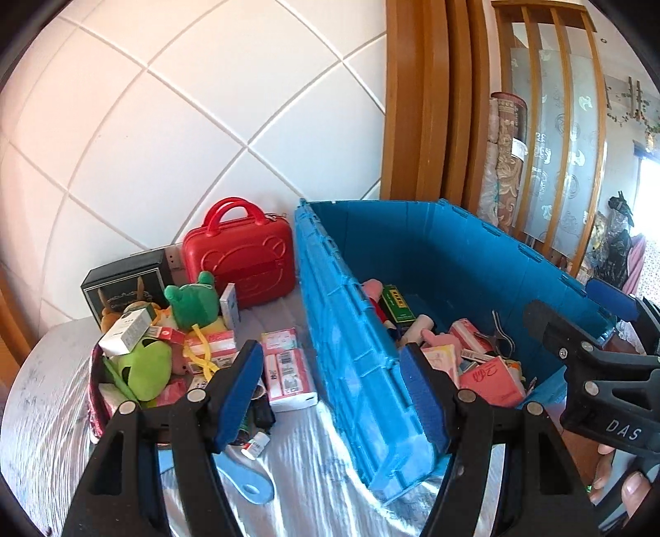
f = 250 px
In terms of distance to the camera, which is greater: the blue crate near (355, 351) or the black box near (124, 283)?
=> the black box
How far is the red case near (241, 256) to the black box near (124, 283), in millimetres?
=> 331 millimetres
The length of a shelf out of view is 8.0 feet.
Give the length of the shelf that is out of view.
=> 8.0 feet
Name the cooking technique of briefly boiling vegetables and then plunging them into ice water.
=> Blanching
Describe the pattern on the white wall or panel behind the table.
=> It has a diamond grid made of crossing diagonal lines.
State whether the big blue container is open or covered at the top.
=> It is open at the top, with items visible inside.
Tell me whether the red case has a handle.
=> Yes, the red case has a handle on top.
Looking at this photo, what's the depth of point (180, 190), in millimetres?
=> 576 millimetres
